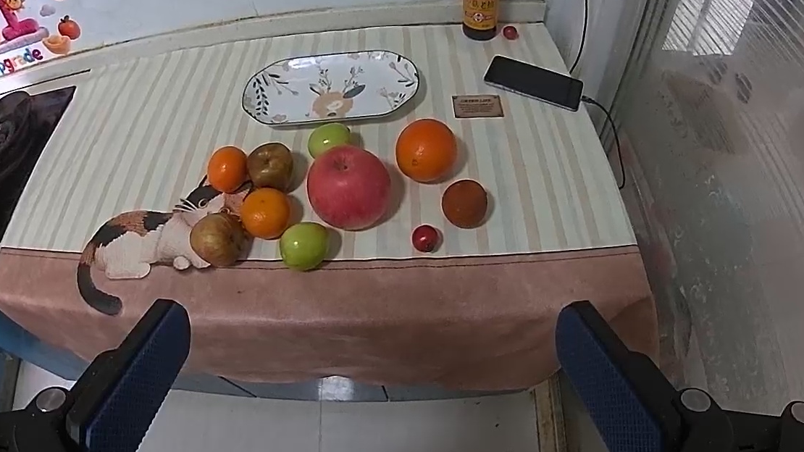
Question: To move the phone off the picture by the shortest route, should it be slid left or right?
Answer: right

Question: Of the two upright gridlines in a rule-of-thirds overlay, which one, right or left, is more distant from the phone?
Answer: left

